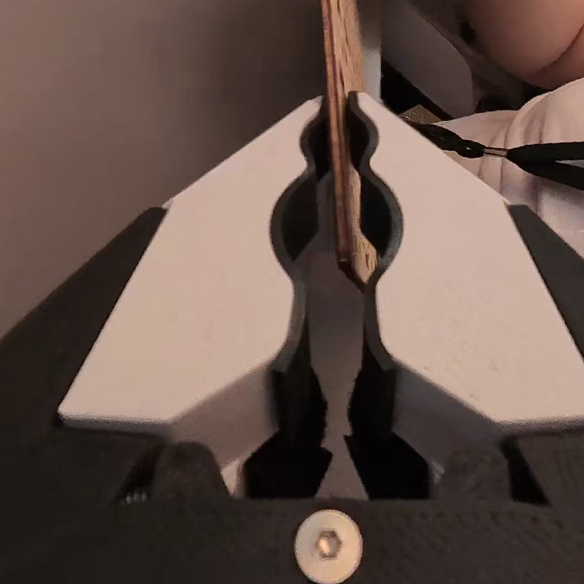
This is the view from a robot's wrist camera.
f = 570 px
distance camera the surface at (574, 119)
Answer in m. Format: JSON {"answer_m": 0.353}
distance camera the surface at (454, 334)
Answer in m. Format: JSON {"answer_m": 0.076}
distance camera the surface at (3, 191)
Answer in m. Format: JSON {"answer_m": 0.184}
distance camera the surface at (20, 437)
Answer in m. Format: JSON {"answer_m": 0.072}
distance camera the surface at (401, 246)
Answer in m. Format: JSON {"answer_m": 0.087}
distance camera the surface at (104, 195)
Answer in m. Format: JSON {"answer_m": 0.204}
